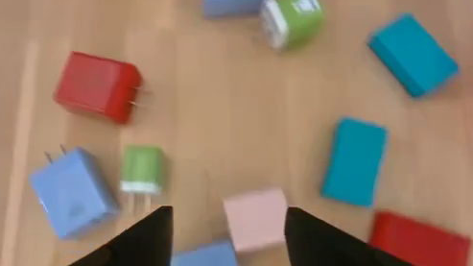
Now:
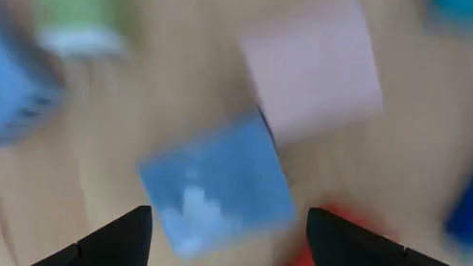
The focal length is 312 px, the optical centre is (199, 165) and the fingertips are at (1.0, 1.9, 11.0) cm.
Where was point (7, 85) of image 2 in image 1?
[93, 205]
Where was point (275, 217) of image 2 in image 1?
out of view
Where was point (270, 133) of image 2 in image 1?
[233, 251]
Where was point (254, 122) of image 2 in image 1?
[225, 244]
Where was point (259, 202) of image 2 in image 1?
out of view
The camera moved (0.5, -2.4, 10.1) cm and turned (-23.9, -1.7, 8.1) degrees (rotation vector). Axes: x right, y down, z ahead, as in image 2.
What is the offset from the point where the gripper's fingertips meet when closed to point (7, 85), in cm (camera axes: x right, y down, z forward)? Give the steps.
In image 1: (93, 205)
Lens distortion: small
With the camera's turn undone = (93, 205) rotated by (23.9, 1.7, -8.1) degrees = (98, 87)
Disparity in x = 98 − 7 = 91 px
Pixels from centre = 98 − 199 = -101 px
Depth = (focal length × move right − pixels from centre × move ahead) ÷ disparity = (312 × 0.5 − (-101) × 10.1) ÷ 91 = (156 − (-1020.1)) ÷ 91 = 1176.1 ÷ 91 = 12.9 cm
Right of the camera = (x − centre x) × depth ÷ focal length = (7 − 199) × 12.9 ÷ 312 = -7.9 cm
Down from the camera = (y − centre y) × depth ÷ focal length = (85 − 165) × 12.9 ÷ 312 = -3.3 cm
Offset = (right, down, depth) − fingertips = (-7.9, -3.3, 12.9) − (1.0, 1.9, 11.0) = (-8.9, -5.2, 1.9) cm
Between the fingers? no
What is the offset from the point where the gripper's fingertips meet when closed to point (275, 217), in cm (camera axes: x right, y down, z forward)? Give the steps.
In image 1: out of view, so can't triangulate
Depth ≈ 12.5 cm
Right of the camera = (x − centre x) × depth ÷ focal length = (275 − 199) × 12.5 ÷ 312 = 3.0 cm
Down from the camera = (y − centre y) × depth ÷ focal length = (217 − 165) × 12.5 ÷ 312 = 2.1 cm
Offset = (right, down, depth) − fingertips = (3.0, 2.1, 12.5) − (1.0, 1.9, 11.0) = (2.0, 0.2, 1.5) cm
Between the fingers? maybe
